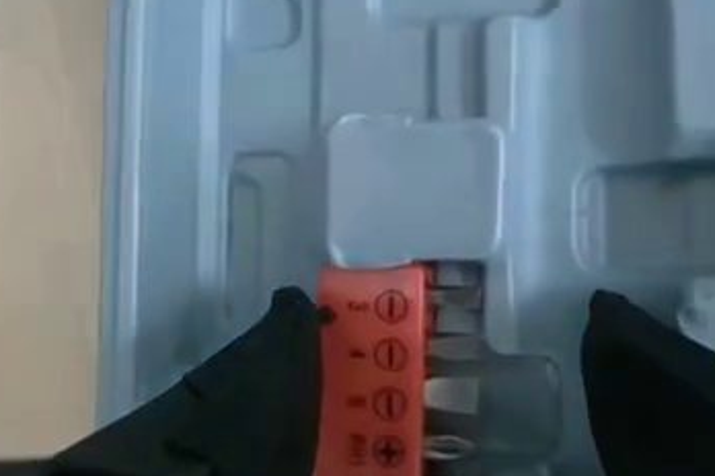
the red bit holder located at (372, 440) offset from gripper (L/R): left: 1.4cm
